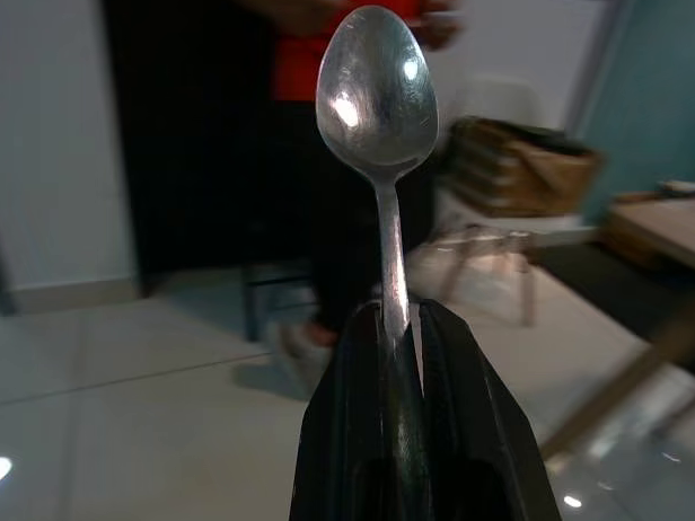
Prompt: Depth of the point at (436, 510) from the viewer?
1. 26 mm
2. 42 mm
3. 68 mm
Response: 3.

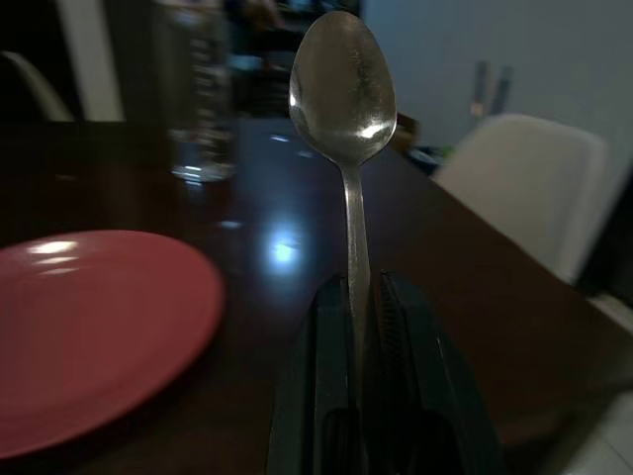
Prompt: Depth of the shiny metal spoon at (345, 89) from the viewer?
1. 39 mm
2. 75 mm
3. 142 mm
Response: 3.

